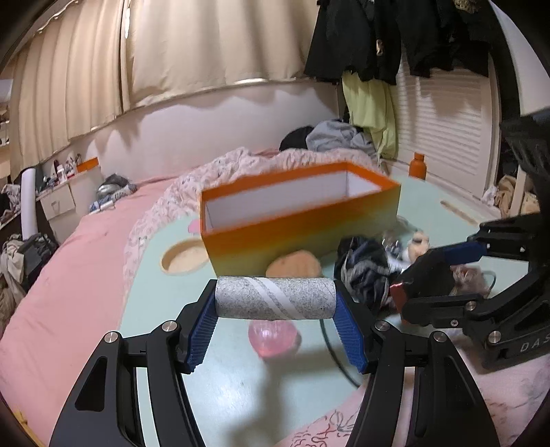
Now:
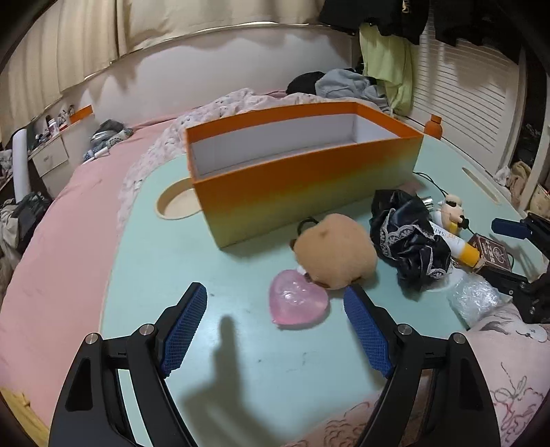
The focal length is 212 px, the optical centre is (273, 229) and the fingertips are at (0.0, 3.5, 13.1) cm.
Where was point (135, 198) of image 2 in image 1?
[142, 254]
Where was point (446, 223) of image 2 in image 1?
[412, 259]
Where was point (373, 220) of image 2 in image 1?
[337, 261]
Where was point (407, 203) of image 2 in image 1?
[363, 244]
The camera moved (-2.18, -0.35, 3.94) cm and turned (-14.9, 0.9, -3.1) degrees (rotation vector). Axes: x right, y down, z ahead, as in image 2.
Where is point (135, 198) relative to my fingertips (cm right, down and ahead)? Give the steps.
In image 1: (142, 254)
Lens distortion: too large to triangulate
Depth by eye ≈ 24.4 cm
Right of the camera ≈ -18.9 cm
Down from the camera ≈ -4.3 cm
Offset = (right, down, depth) − fingertips = (-18.9, -4.3, 24.4) − (0.0, 3.5, 13.1) = (-18.9, -7.8, 11.3) cm
Is that point where the fingertips would close? no
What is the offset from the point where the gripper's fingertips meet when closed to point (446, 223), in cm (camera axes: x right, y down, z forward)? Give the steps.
In image 1: (412, 259)
Lens distortion: too large to triangulate
Depth by eye ≈ 15.1 cm
Right of the camera ≈ 16.3 cm
Down from the camera ≈ -0.6 cm
Offset = (right, down, depth) − fingertips = (16.3, -0.6, 15.1) − (0.0, 3.5, 13.1) = (16.3, -4.1, 2.0) cm
Is that point where the fingertips would close? no
